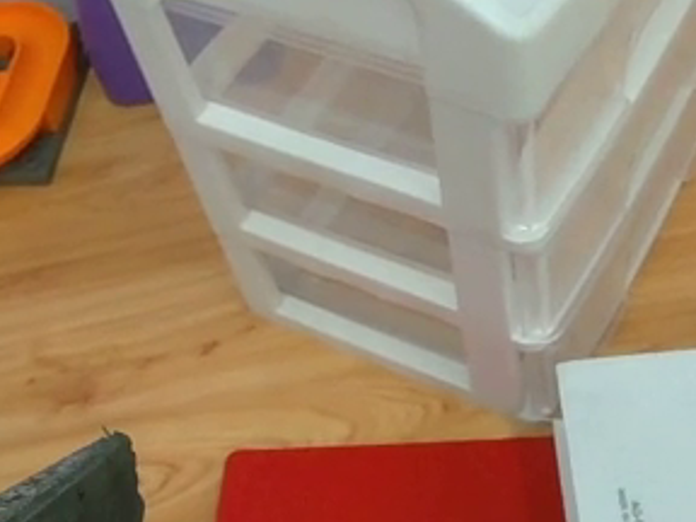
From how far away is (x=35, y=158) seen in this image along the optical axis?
0.619 metres

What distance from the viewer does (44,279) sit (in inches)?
22.62

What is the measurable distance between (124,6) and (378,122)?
0.098 m

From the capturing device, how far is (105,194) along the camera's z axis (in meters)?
0.605

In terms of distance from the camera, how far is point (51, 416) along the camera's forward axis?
20.50 inches

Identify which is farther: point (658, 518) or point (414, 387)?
point (414, 387)

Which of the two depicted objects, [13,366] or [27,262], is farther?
[27,262]

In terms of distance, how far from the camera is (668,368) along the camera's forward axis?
417 mm

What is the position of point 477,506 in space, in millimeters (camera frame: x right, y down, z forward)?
(56, 105, 438)

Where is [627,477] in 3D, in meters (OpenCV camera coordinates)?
(0.107, 0.083, 0.389)

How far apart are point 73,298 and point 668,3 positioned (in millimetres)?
332

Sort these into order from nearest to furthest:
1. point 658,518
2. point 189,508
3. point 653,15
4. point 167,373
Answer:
point 658,518 → point 653,15 → point 189,508 → point 167,373

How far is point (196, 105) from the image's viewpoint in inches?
16.36

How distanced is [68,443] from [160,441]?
4.5 centimetres

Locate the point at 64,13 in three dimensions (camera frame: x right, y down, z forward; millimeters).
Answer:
(-180, -157, 701)

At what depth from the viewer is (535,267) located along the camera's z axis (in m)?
0.385

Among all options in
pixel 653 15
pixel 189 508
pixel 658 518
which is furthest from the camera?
pixel 189 508

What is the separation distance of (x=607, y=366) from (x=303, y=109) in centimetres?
16.0

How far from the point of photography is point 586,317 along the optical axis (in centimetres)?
45.2

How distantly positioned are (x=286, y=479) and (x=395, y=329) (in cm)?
8.5

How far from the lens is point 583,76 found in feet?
1.145

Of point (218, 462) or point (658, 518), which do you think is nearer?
point (658, 518)

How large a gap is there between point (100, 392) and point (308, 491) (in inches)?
5.07
